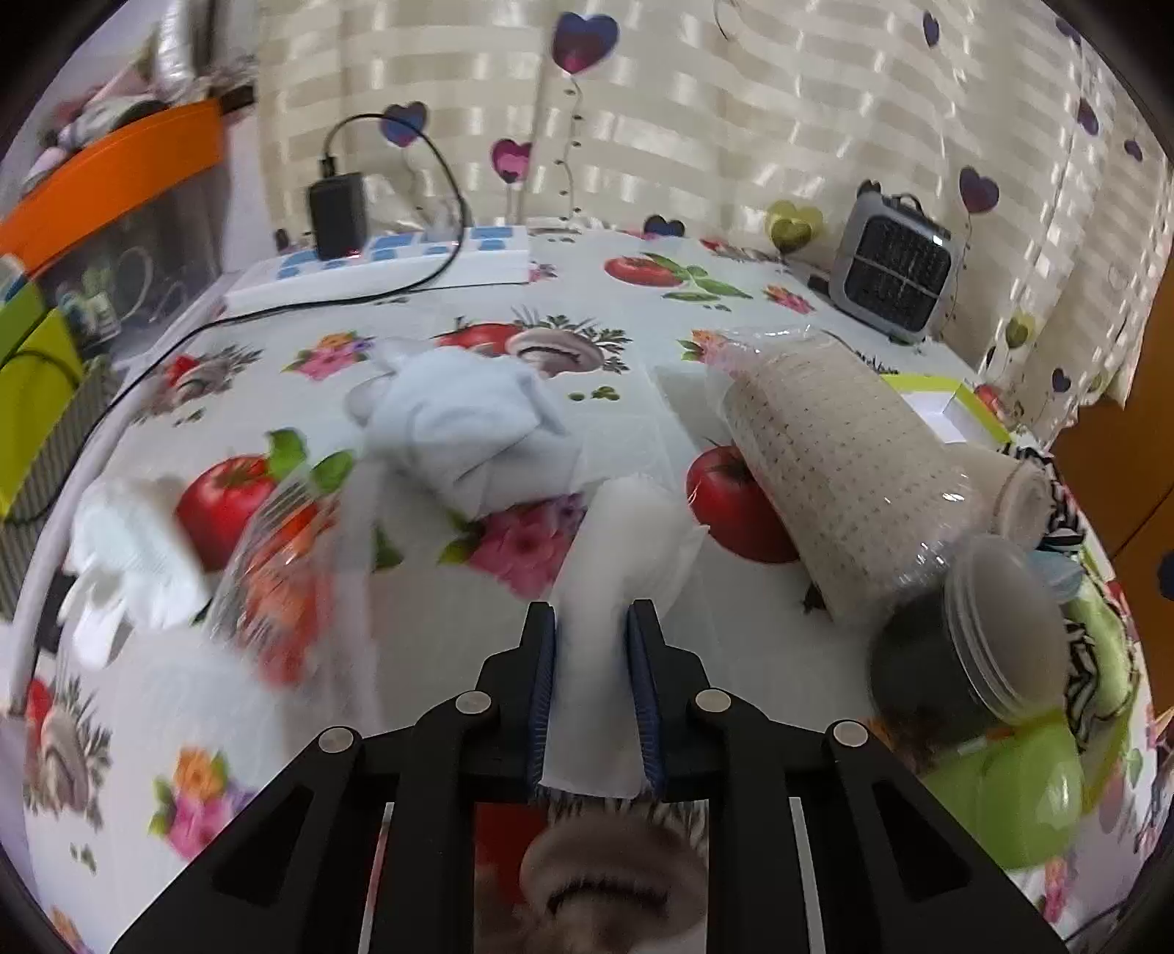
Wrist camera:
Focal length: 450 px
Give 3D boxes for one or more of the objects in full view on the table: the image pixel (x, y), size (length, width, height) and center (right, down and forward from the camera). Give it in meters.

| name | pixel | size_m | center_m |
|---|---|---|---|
| clear plastic bag | [273, 600] | [0.067, 0.050, 0.029] | [-0.099, 0.036, 0.126] |

